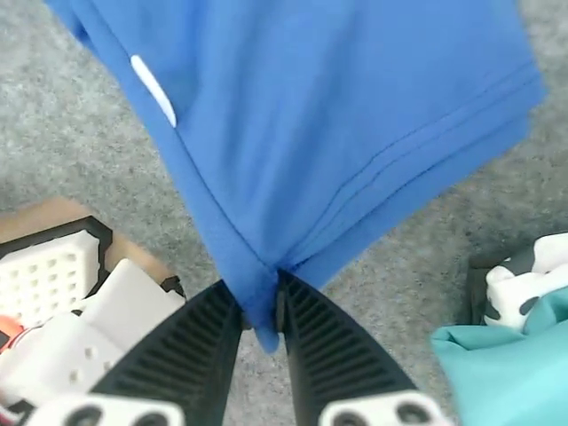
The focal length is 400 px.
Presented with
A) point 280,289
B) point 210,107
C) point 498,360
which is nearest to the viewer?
point 280,289

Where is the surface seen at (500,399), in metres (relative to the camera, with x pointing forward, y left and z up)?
(0.183, -0.095, -0.085)

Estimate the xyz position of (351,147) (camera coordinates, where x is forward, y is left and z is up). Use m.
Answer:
(0.162, -0.024, 0.027)

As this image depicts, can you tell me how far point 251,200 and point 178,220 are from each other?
0.222 ft

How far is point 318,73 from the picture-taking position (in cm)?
15.1

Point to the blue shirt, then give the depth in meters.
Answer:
[337, 116], 0.158 meters

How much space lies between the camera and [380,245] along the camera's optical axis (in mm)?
209

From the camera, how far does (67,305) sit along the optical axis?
0.208 meters

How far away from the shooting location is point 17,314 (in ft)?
0.689

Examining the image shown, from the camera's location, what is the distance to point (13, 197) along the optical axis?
19.8 centimetres

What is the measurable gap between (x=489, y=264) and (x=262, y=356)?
139 mm

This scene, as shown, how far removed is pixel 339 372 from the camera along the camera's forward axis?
0.088 metres

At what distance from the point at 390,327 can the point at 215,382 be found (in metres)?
0.162

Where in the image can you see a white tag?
(153,89)

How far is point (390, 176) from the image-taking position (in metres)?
0.166

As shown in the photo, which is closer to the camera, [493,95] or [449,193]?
[493,95]

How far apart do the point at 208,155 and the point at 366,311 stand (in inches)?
5.20

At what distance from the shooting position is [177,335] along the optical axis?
0.322 ft
